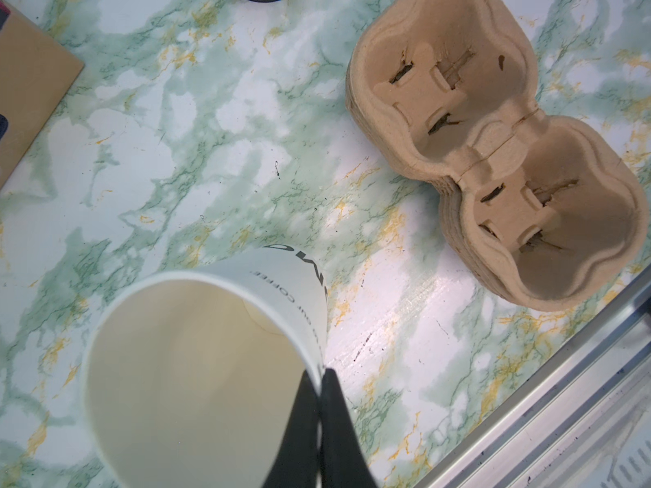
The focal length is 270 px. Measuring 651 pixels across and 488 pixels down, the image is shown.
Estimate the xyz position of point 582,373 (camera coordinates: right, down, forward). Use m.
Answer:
(0.233, 0.111, 0.266)

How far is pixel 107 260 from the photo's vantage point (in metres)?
0.224

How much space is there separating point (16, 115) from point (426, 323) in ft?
1.194

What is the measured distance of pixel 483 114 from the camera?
18.4 centimetres

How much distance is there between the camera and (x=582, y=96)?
255 millimetres

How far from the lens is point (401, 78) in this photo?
20.3cm

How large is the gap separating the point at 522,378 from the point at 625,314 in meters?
0.111

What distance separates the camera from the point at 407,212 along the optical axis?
24.6 centimetres

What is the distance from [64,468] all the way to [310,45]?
398 mm

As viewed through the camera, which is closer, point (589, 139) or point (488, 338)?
point (589, 139)

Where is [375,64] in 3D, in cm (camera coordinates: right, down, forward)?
(3.2, -11.1, 17.5)

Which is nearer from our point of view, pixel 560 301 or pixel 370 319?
pixel 560 301

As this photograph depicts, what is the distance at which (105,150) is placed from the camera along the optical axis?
0.219m

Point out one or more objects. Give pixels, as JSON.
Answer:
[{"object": "white cup", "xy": [197, 359]}]

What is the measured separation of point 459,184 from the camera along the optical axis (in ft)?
0.590

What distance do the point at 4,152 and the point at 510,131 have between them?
1.207 ft

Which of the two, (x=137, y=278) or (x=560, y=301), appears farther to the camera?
(x=137, y=278)

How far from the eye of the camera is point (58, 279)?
8.72 inches
